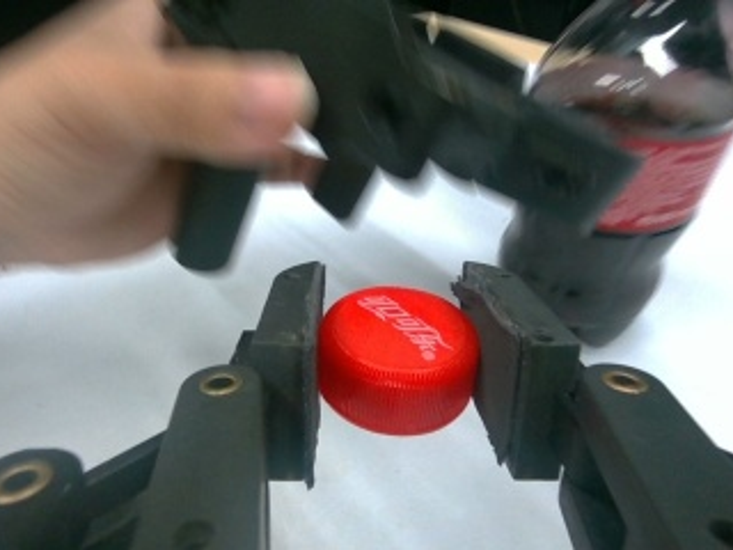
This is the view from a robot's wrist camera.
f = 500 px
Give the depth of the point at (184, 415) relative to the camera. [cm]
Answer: 6
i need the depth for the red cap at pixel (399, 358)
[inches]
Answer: 3
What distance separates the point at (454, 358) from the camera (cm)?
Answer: 9
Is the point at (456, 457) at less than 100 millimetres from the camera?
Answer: No
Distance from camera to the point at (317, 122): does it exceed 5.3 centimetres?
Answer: Yes
